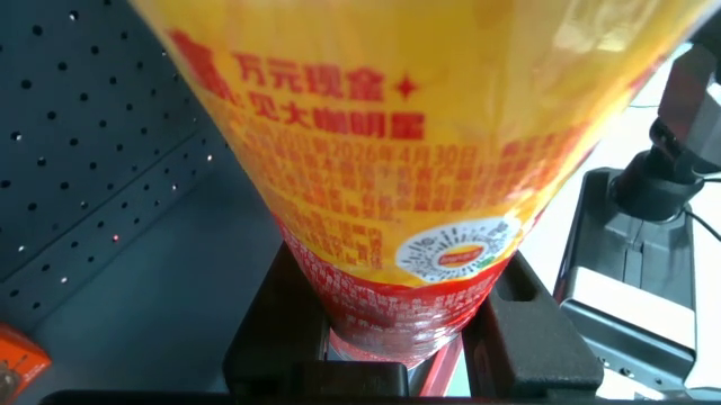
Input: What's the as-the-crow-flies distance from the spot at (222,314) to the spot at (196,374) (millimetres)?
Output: Somewhere around 50 millimetres.
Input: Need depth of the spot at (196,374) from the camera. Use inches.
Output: The spot at (196,374) sits about 11.5 inches away.
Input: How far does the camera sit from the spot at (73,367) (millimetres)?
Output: It's roughly 280 millimetres from the lens.
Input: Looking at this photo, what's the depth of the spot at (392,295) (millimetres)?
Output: About 62 millimetres.
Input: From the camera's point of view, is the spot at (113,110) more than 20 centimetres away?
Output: Yes.
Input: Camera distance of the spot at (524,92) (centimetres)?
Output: Depth: 3.4 centimetres.
